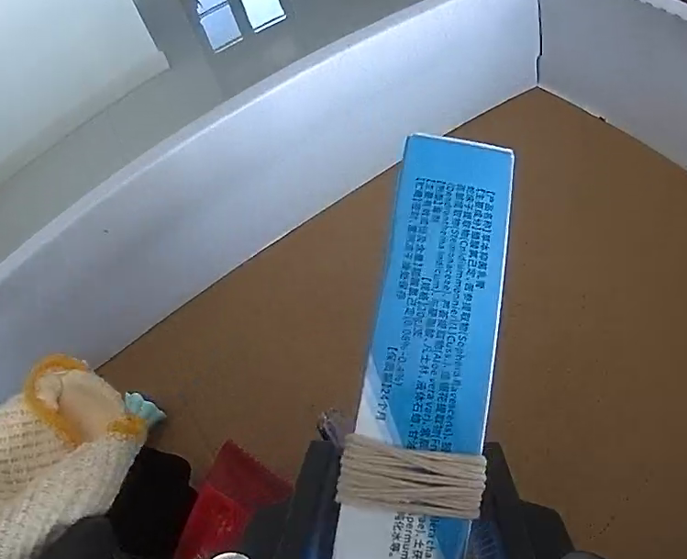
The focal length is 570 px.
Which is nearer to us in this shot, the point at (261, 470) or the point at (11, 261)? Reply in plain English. Comparing how far the point at (261, 470) and the point at (11, 261) are from the camera, the nearer is the point at (261, 470).
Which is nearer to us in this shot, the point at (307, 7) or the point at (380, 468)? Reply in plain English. Comparing how far the point at (307, 7) and the point at (380, 468) are from the camera, the nearer is the point at (380, 468).
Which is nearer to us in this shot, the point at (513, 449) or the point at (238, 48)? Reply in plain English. Comparing how far the point at (513, 449) and the point at (238, 48) are from the camera, the nearer is the point at (513, 449).
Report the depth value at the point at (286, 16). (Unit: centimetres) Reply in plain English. The point at (286, 16) lies at roughly 194.2 cm from the camera.
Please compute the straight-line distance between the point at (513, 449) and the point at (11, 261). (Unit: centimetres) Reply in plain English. The point at (513, 449) and the point at (11, 261) are 24.9 cm apart.
